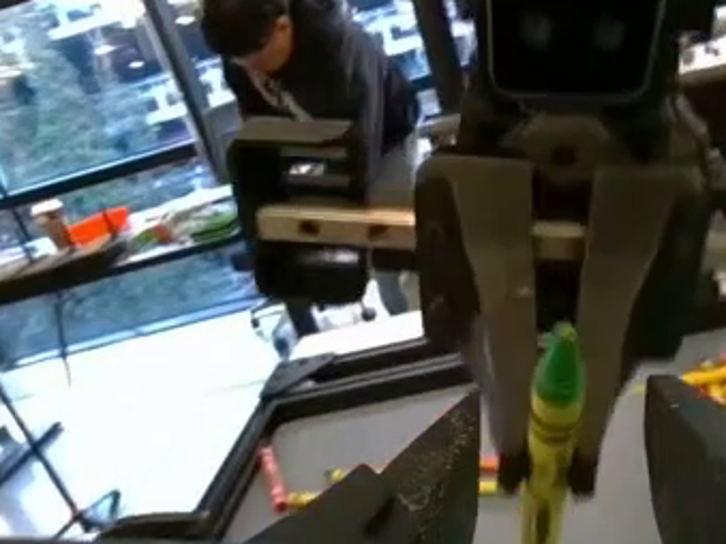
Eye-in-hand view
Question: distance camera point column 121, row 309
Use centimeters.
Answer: 367 cm

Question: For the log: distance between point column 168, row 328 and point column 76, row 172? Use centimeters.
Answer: 84 cm

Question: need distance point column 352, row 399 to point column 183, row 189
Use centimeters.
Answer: 302 cm

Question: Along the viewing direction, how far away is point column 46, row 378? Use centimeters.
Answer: 365 cm

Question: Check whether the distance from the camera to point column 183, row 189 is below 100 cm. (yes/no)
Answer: No

